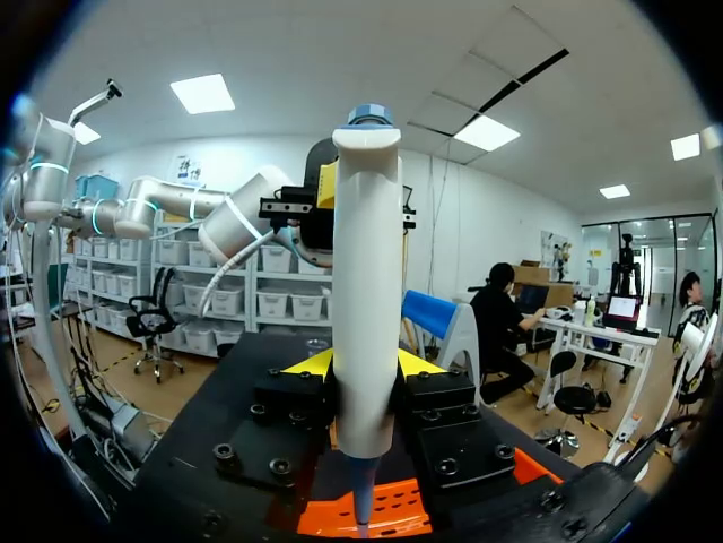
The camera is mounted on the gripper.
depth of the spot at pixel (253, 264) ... 199 cm
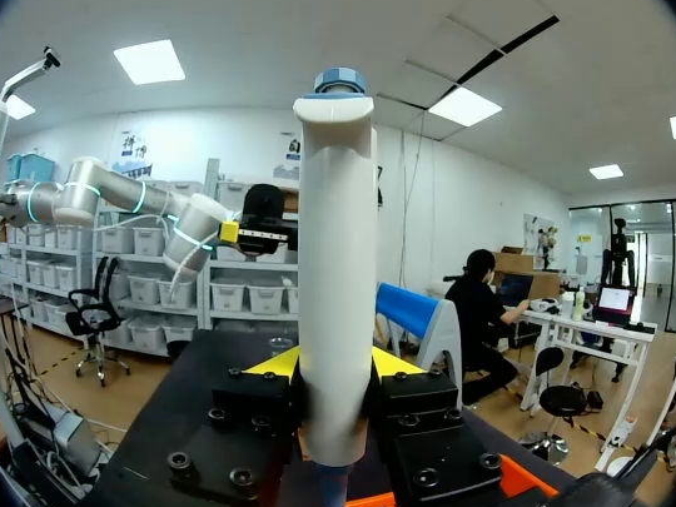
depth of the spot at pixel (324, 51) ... 164 cm
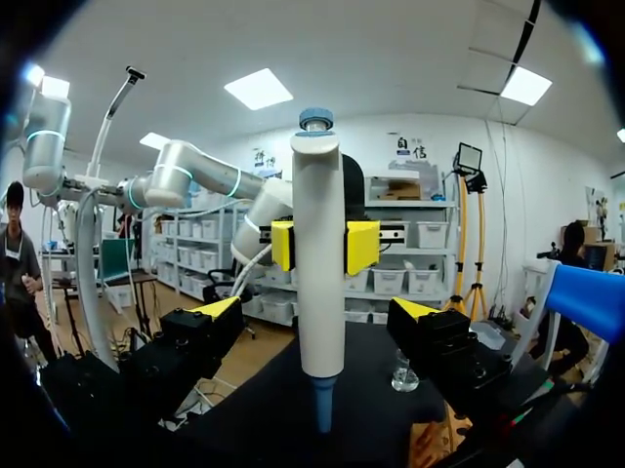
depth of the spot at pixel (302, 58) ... 142 cm
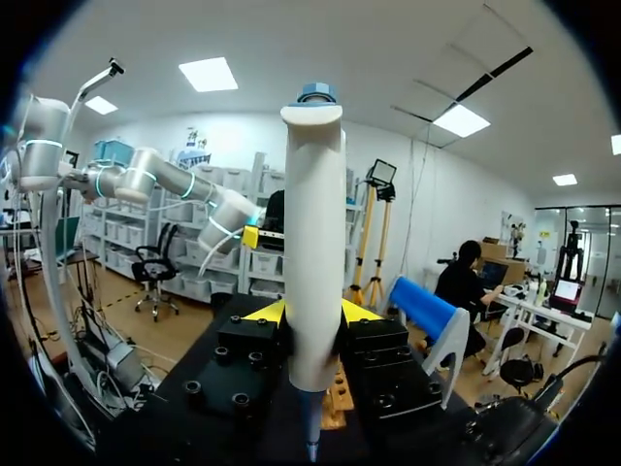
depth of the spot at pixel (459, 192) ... 275 cm
